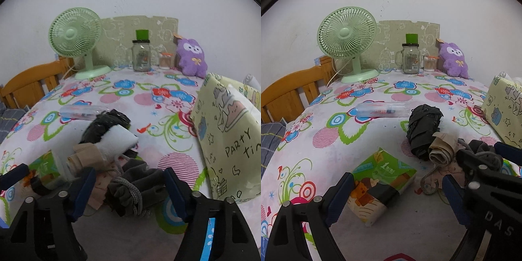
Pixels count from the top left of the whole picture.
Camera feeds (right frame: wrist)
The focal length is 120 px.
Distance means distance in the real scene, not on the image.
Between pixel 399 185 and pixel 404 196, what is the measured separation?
0.89 inches

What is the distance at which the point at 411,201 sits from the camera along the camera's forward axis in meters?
0.109

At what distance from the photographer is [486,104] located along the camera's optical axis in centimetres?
19.6

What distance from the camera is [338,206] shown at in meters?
0.071

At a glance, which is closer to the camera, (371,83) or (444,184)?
(444,184)

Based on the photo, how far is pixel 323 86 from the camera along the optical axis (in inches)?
23.87

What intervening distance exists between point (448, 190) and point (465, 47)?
78.2cm

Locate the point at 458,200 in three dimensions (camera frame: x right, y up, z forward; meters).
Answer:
(0.045, -0.047, 0.064)

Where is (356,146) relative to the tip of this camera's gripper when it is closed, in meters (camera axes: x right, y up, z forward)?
(-0.058, 0.022, 0.050)

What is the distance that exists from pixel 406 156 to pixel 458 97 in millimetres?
251

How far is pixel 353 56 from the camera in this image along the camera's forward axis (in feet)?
1.269

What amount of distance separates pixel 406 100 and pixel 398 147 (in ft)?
0.487

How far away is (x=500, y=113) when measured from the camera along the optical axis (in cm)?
15.8

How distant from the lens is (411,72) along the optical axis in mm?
484

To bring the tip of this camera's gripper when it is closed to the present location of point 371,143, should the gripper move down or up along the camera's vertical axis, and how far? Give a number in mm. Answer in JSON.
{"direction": "up", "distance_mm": 27}

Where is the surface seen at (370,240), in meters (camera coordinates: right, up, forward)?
(-0.021, -0.100, 0.079)

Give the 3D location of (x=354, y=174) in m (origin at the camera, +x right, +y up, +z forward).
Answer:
(-0.039, -0.044, 0.116)

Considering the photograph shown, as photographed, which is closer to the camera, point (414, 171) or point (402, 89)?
point (414, 171)

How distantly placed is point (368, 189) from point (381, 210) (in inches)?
0.93

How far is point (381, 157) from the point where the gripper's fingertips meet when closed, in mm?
23

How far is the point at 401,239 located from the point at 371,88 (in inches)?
14.88

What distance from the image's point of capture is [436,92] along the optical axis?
31.6cm

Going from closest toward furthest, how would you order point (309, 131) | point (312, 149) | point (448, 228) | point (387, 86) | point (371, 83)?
point (448, 228), point (312, 149), point (309, 131), point (387, 86), point (371, 83)

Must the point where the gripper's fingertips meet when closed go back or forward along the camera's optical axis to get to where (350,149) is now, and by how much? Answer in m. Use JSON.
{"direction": "forward", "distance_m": 0.047}

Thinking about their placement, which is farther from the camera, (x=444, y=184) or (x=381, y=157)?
(x=381, y=157)

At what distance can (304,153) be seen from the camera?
0.173 metres

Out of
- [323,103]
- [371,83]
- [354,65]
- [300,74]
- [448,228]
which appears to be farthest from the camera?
[300,74]
